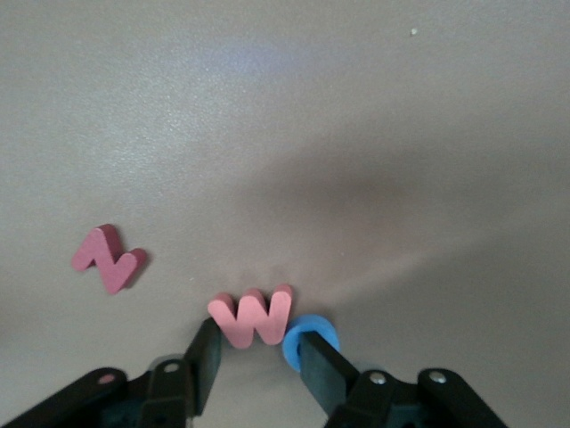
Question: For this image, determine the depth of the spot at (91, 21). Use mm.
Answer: 137 mm

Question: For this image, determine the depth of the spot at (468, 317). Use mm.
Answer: 150 mm

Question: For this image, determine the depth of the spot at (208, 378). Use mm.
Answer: 142 mm

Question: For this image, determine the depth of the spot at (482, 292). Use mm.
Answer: 148 mm

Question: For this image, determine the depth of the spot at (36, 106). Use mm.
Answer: 144 mm

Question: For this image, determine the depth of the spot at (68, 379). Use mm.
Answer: 167 mm

